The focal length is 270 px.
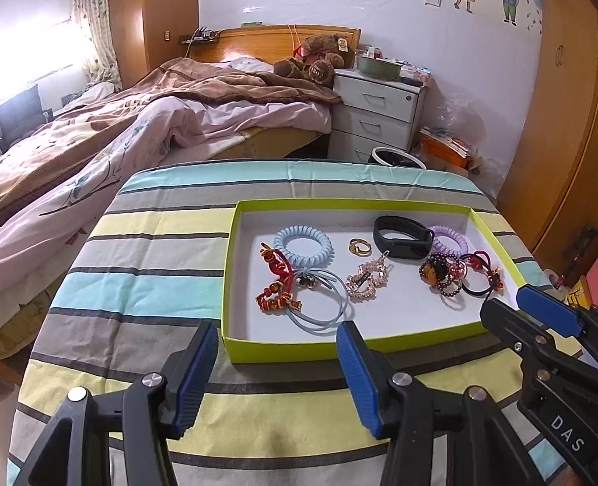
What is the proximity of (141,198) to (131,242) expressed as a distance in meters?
0.093

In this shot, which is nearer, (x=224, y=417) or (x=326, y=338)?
(x=224, y=417)

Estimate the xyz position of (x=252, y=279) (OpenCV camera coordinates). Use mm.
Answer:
(-39, 31, 225)

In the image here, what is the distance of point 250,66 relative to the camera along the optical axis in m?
1.421

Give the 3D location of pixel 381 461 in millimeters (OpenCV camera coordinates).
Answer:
(55, 136, 122)

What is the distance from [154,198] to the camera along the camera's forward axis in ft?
1.024

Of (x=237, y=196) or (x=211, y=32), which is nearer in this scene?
(x=237, y=196)

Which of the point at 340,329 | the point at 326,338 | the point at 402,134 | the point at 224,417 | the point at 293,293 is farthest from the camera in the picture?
the point at 402,134

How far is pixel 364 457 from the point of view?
12.4cm

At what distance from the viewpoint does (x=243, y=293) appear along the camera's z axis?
212mm

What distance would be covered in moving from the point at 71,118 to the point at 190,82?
0.735 m

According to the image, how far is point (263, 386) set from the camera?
0.518 feet

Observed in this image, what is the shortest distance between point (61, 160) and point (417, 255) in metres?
0.850

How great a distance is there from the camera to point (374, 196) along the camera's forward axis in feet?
1.115

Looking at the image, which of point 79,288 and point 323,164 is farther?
point 323,164

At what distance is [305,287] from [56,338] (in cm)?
23.0

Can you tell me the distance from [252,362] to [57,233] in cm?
50.4

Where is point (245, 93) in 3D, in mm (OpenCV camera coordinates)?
(-196, -582, 912)

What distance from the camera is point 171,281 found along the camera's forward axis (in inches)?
8.49

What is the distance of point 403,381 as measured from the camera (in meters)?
0.074

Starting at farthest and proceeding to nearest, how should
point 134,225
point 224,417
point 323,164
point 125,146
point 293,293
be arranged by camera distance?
point 125,146 → point 323,164 → point 134,225 → point 293,293 → point 224,417

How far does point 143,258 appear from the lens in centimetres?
23.3

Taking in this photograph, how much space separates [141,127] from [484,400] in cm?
71.2
